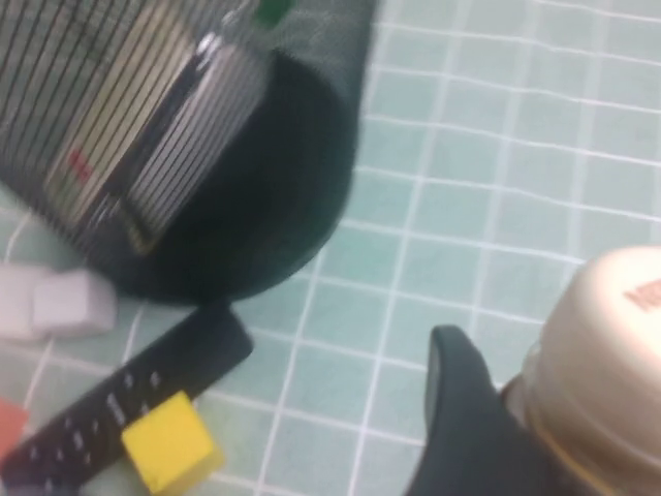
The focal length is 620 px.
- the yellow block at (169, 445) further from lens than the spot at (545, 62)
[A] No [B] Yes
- [A]
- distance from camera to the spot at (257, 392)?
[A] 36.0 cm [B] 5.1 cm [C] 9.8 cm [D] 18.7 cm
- [A]
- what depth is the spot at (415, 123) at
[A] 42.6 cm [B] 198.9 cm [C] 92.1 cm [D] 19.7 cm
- [A]
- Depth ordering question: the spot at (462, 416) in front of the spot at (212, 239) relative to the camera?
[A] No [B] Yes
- [B]
